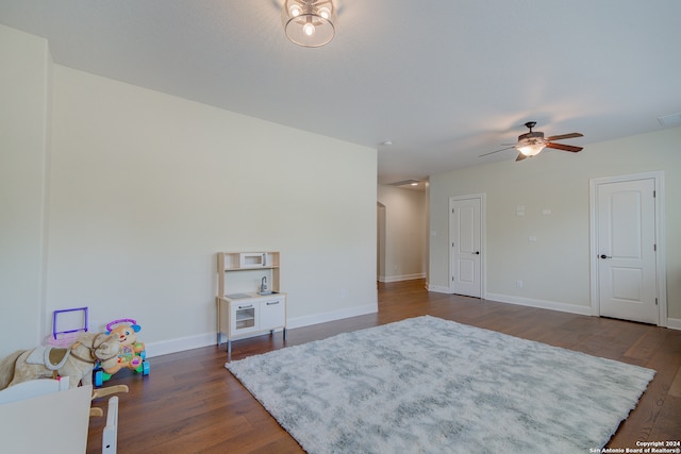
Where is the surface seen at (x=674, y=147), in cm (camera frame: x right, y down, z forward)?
(465, -111, 431)

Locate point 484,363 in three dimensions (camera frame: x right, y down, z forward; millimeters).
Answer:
(1407, 1329, 3018)

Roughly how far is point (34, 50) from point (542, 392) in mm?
4856

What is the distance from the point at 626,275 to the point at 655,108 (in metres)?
2.50

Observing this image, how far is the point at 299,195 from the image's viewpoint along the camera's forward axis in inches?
173

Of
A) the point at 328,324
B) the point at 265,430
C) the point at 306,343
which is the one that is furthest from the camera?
the point at 328,324

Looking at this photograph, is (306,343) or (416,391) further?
(306,343)

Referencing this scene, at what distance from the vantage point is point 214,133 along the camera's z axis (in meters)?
3.65

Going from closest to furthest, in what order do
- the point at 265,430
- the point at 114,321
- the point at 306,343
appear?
the point at 265,430, the point at 114,321, the point at 306,343

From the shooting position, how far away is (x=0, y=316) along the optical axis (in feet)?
7.55

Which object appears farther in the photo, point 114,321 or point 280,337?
point 280,337

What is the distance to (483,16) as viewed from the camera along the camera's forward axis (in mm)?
2152

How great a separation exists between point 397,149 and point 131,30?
12.9 feet

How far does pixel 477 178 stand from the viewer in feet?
21.3

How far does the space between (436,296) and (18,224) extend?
643 centimetres

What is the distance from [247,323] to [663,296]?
18.8 feet

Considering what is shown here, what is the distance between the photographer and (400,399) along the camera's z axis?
2338 millimetres

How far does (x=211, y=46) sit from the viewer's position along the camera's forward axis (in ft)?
8.16

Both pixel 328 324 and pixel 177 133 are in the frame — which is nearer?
pixel 177 133

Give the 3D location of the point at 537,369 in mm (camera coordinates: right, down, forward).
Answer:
(1828, 1320, 2863)

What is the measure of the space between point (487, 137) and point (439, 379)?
3.61 m

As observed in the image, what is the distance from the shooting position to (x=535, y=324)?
14.6ft

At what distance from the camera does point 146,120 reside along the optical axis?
10.6ft
